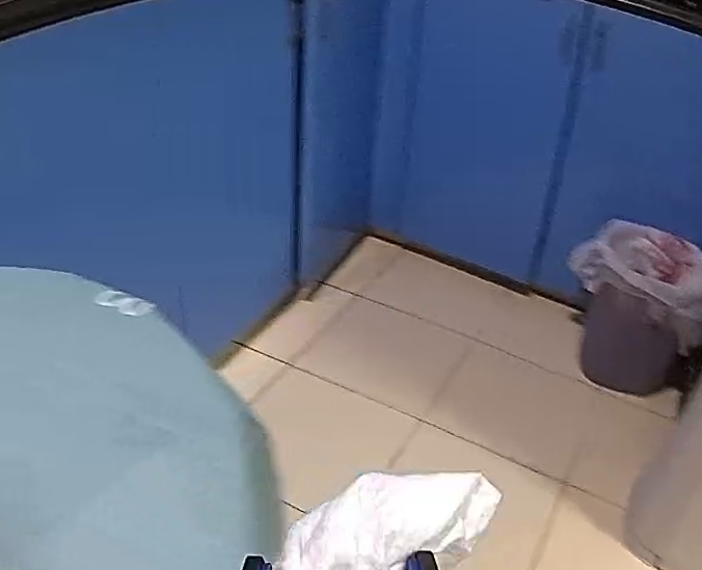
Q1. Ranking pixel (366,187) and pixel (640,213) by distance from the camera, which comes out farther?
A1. Pixel (366,187), I'd say.

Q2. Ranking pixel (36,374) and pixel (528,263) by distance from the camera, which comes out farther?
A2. Pixel (528,263), I'd say.

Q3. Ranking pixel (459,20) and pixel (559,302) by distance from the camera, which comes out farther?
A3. Pixel (559,302), I'd say.

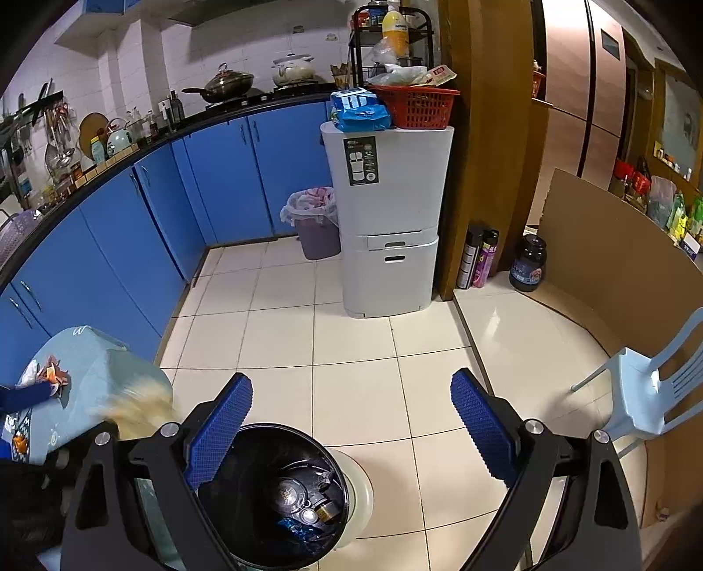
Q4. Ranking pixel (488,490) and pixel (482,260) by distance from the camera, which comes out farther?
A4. Pixel (482,260), I'd say.

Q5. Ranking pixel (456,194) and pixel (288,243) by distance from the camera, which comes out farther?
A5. Pixel (288,243), I'd say.

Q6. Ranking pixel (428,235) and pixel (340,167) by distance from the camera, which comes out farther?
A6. Pixel (428,235), I'd say.

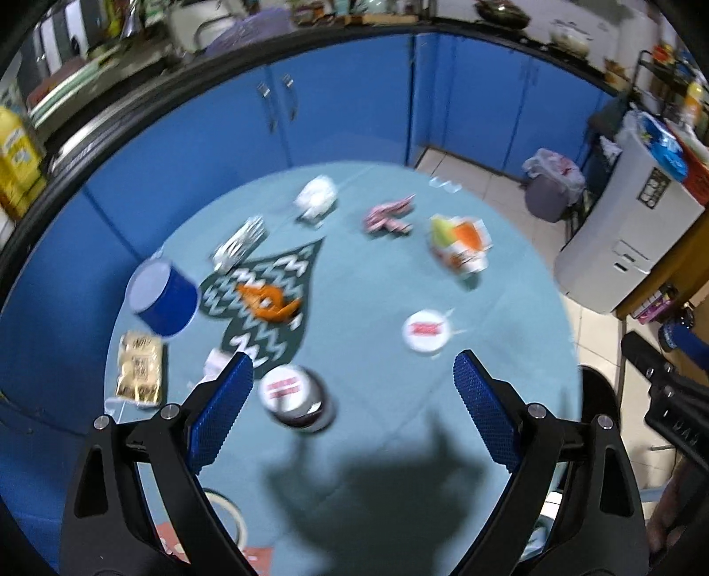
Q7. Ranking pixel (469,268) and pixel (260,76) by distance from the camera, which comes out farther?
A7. Pixel (260,76), I'd say.

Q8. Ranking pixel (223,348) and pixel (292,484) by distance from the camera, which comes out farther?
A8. Pixel (223,348), I'd say.

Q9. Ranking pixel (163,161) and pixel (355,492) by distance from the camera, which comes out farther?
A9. Pixel (163,161), I'd say.

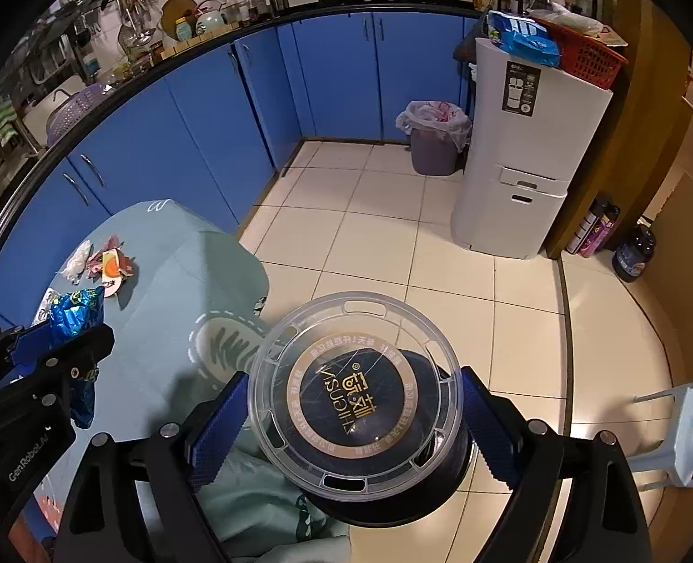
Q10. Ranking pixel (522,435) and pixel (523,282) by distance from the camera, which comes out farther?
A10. Pixel (523,282), I'd say.

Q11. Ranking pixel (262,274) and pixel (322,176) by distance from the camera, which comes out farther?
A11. Pixel (322,176), I'd say.

